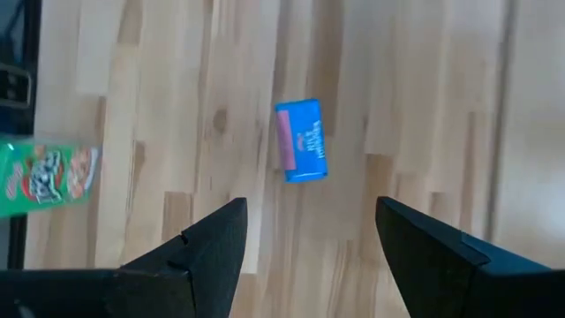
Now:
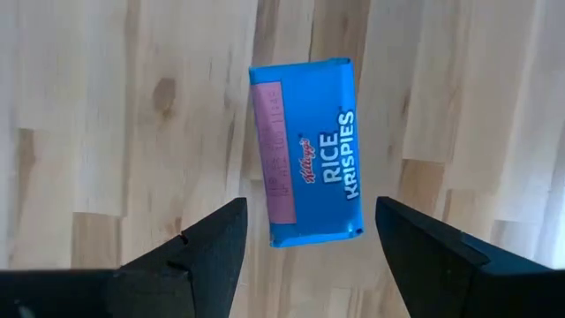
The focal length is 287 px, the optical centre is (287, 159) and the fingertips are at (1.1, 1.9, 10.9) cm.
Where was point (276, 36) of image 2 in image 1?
[285, 86]
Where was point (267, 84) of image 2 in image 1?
[283, 112]
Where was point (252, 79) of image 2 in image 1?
[277, 110]
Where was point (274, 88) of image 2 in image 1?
[286, 114]
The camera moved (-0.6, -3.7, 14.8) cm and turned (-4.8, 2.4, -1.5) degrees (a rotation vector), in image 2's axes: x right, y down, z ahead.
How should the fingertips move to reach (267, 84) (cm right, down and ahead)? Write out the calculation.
Same point in image 1: (283, 112)
Lens distortion: small
Corrected for the turn = (283, 112) rotated by (4.8, -2.4, 1.5) degrees = (272, 87)
Parallax in x = 272 - 267 = 5 px, too small to triangulate
Depth ≈ 10.7 cm
Right of the camera = (x - centre x) · depth / focal length = (267 - 287) · 10.7 / 287 = -0.7 cm
Down from the camera = (y - centre y) · depth / focal length = (84 - 159) · 10.7 / 287 = -2.8 cm
Offset = (right, down, depth) - fingertips = (-0.7, -2.8, 10.7) - (1.1, 1.9, 10.9) = (-1.8, -4.7, -0.2) cm
Between the fingers? no
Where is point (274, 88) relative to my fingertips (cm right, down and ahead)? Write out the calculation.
Same point in image 1: (286, 114)
Lens distortion: small
Corrected for the turn = (286, 114) rotated by (4.8, -2.4, 1.5) degrees = (275, 89)
Parallax in x = 275 - 274 = 1 px, too small to triangulate
Depth ≈ 10.7 cm
Right of the camera = (x - centre x) · depth / focal length = (274 - 287) · 10.7 / 287 = -0.5 cm
Down from the camera = (y - centre y) · depth / focal length = (88 - 159) · 10.7 / 287 = -2.6 cm
Offset = (right, down, depth) - fingertips = (-0.5, -2.6, 10.7) - (1.1, 1.9, 10.9) = (-1.6, -4.5, -0.2) cm
Between the fingers? no
